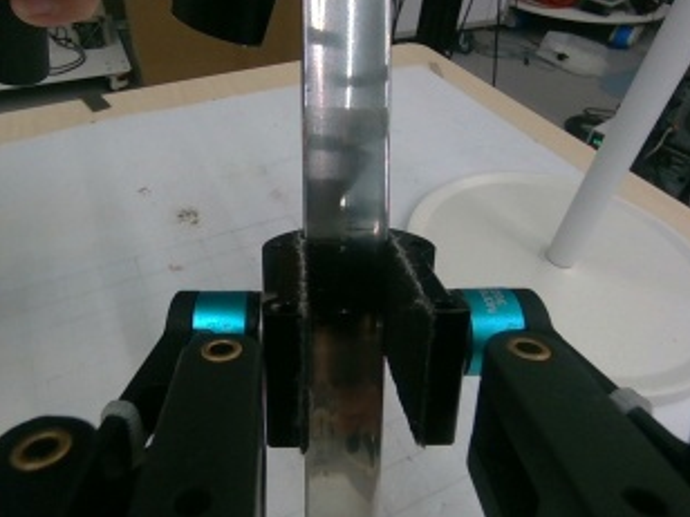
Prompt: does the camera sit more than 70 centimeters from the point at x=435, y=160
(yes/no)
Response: No.

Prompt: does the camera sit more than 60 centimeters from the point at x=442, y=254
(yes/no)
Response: No.

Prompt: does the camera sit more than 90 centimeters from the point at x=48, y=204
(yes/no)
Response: No.

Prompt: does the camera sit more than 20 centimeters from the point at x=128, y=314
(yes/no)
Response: Yes.

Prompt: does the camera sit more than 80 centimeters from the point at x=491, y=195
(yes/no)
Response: No.

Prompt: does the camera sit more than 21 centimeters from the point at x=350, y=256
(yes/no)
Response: No.

